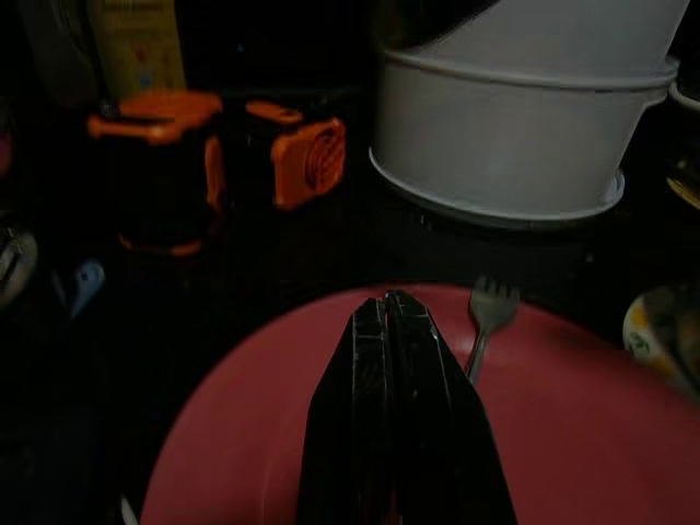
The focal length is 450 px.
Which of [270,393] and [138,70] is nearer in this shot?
[270,393]

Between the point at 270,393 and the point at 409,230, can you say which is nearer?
the point at 270,393

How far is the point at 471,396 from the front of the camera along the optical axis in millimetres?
71

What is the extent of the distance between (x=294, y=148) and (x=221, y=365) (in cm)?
17.6

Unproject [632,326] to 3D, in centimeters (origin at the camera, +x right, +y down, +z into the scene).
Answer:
(15.4, 3.8, 24.5)

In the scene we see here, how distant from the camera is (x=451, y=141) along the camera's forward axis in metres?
0.327

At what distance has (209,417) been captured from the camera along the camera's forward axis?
0.171 meters

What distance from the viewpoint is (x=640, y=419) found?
0.612 feet

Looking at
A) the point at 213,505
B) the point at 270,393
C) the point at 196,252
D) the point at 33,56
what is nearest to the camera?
the point at 213,505

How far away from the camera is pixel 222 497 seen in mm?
152

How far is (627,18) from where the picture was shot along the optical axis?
0.881 ft

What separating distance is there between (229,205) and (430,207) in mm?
157

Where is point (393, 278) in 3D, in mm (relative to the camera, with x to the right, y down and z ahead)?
(25, 12, 286)

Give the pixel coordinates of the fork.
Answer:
(489, 307)

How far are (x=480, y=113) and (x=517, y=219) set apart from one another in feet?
0.277

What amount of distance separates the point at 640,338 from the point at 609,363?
0.142 feet

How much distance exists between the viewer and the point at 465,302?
0.778 ft

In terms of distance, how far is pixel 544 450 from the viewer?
0.180m
